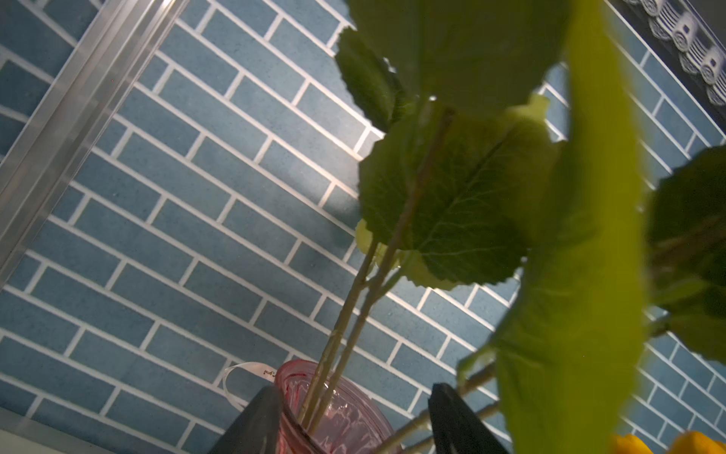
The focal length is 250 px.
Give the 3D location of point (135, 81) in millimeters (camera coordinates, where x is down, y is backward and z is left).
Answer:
(-167, -282, 243)

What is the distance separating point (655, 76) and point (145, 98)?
28.61 inches

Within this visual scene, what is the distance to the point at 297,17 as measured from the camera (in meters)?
0.309

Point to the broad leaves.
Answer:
[451,204]

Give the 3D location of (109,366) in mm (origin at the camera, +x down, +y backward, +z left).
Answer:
(130, -286, 278)

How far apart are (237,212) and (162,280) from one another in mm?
111

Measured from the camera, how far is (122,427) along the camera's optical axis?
291mm

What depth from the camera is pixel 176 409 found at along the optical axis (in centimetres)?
30.2

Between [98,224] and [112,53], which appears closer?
[112,53]

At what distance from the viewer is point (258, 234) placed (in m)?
0.313

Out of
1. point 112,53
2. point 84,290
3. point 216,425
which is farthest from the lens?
point 216,425

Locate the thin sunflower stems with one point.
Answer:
[346,315]

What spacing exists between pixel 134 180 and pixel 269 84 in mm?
184

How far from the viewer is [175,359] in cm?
30.0

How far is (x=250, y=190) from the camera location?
0.309m

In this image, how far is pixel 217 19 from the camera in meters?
0.294

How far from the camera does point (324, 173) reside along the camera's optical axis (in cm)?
32.4

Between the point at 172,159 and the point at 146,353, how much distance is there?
0.211 m

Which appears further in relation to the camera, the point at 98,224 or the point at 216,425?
the point at 216,425

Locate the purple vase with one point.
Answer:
[361, 420]
